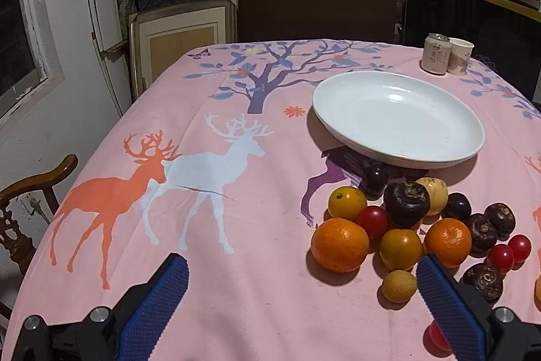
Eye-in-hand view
measured depth of the large orange at 339,243: 0.207 m
the large orange at 339,243 aperture needed: 0.046 m
the white plate distance from viewpoint: 0.397 m
